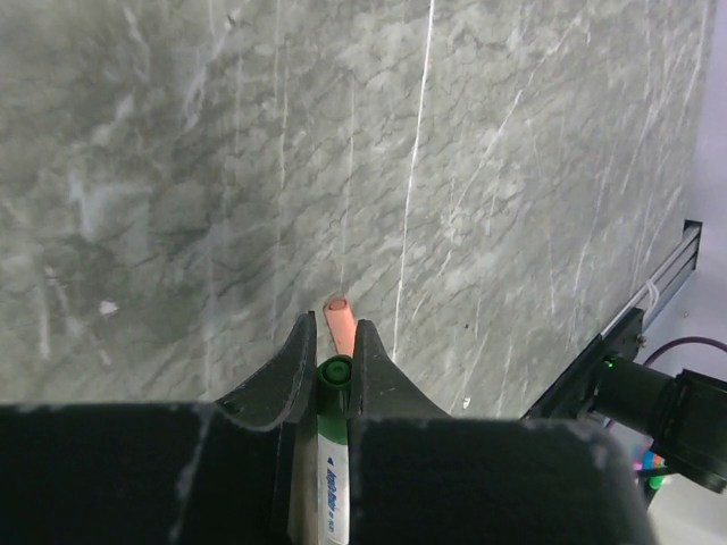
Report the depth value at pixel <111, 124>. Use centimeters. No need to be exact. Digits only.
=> 14
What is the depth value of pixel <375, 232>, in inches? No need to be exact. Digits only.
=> 9
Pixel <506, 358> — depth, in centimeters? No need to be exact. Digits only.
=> 34
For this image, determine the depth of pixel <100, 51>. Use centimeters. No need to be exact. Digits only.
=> 13
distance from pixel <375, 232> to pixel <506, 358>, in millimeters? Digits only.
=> 178
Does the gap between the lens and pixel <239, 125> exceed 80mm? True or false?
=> true
